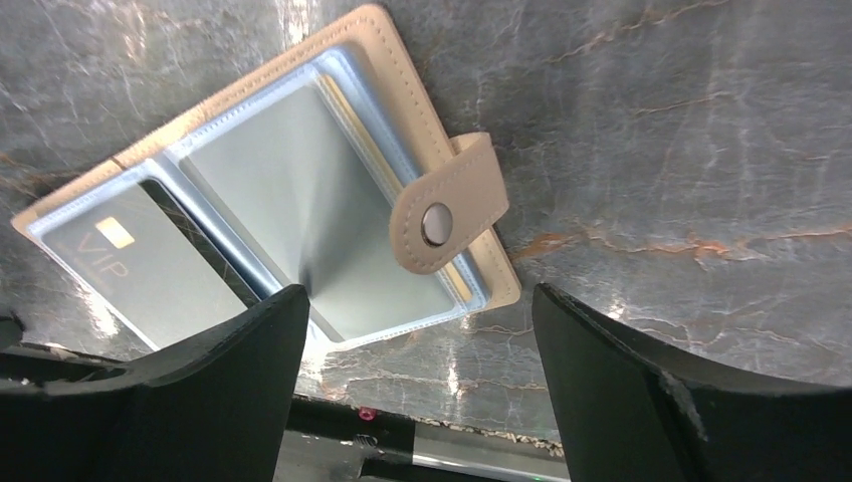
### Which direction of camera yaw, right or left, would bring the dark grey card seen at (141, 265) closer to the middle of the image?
left

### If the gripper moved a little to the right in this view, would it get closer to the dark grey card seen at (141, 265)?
no

